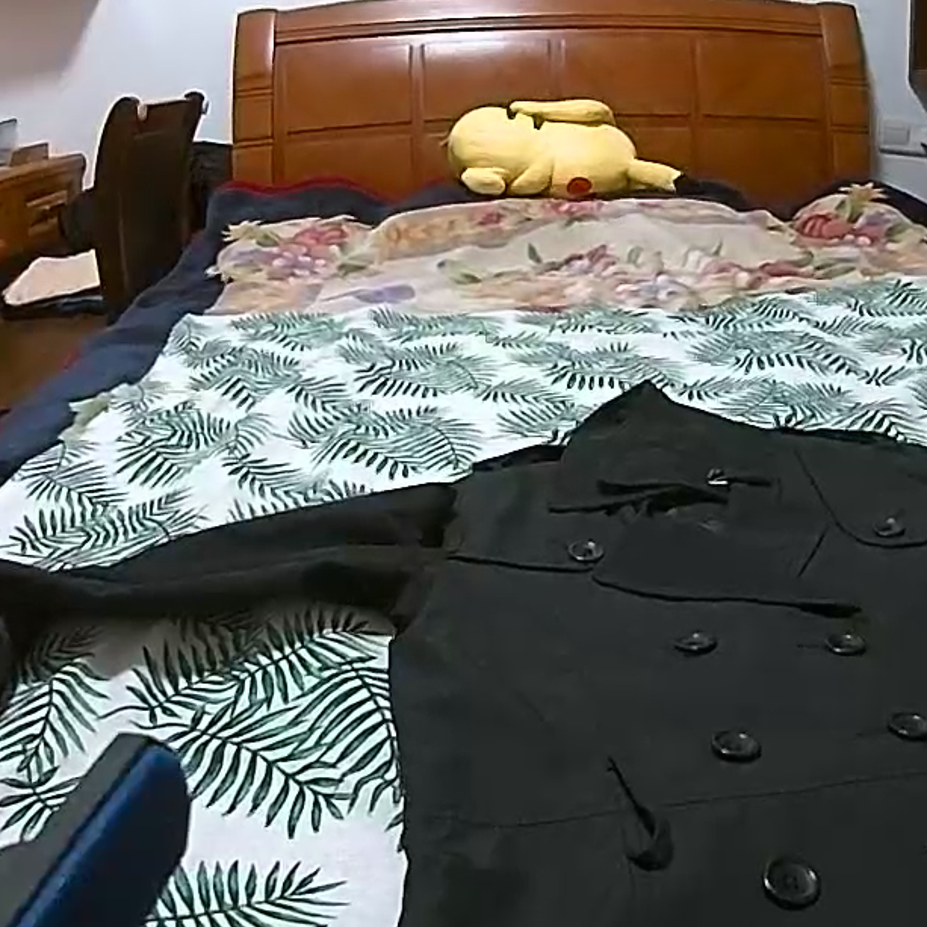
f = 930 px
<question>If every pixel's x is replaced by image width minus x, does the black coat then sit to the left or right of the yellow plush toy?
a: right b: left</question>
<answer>b</answer>
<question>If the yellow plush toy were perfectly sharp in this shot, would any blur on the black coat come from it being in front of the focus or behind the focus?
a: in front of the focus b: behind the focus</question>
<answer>a</answer>
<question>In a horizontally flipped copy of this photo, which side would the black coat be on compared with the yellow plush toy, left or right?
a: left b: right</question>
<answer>a</answer>
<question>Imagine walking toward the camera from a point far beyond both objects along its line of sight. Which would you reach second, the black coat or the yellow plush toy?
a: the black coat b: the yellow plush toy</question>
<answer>a</answer>
